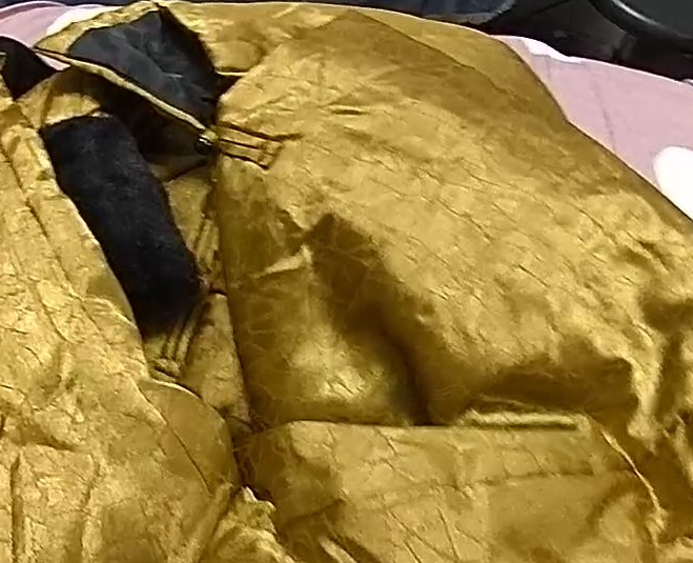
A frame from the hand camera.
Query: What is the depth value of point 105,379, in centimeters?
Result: ~22.5 centimeters.
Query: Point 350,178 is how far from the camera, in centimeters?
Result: ~25.9 centimeters.
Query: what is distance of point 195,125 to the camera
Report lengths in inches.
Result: ~11.4 inches.
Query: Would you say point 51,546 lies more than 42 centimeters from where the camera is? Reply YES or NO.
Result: NO.
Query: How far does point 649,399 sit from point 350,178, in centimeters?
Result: ~16.2 centimeters.
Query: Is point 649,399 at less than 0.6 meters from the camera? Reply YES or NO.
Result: YES.
